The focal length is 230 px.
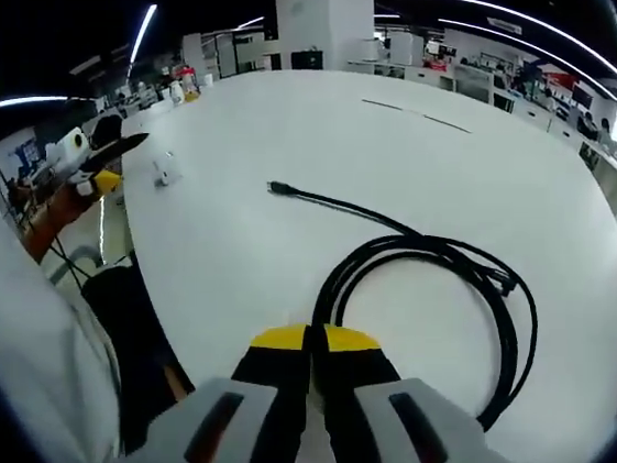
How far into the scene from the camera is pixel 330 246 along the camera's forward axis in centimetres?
18.8

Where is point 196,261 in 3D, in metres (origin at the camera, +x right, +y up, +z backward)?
(-0.099, -0.027, -0.186)

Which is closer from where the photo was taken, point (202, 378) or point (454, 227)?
point (202, 378)

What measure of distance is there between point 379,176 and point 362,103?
1.192 ft

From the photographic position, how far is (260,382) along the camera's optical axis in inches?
2.48

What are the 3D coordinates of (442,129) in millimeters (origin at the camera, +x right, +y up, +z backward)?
(271, 206, -381)

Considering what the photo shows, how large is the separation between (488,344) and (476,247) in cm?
8.9

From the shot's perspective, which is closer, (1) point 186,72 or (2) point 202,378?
(2) point 202,378

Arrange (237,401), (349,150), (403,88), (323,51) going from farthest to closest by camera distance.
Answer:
1. (323,51)
2. (403,88)
3. (349,150)
4. (237,401)

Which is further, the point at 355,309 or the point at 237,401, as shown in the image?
the point at 355,309

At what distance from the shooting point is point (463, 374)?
0.330 ft

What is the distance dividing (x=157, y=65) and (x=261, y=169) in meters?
7.055

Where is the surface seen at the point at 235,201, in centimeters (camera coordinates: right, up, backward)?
(-7.9, 3.2, -24.3)

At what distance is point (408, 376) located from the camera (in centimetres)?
10.9

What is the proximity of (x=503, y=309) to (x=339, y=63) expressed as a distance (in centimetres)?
335.6

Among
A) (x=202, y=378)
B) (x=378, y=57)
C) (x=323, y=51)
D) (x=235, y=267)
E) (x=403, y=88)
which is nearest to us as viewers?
(x=202, y=378)

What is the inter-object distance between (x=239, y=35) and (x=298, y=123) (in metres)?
6.715

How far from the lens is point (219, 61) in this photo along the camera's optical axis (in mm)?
4901

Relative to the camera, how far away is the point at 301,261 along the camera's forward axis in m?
0.180

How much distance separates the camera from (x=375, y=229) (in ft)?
0.649

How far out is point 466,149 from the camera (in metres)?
0.314

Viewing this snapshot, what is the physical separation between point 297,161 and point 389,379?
0.277 metres

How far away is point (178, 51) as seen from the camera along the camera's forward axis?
4.184 meters
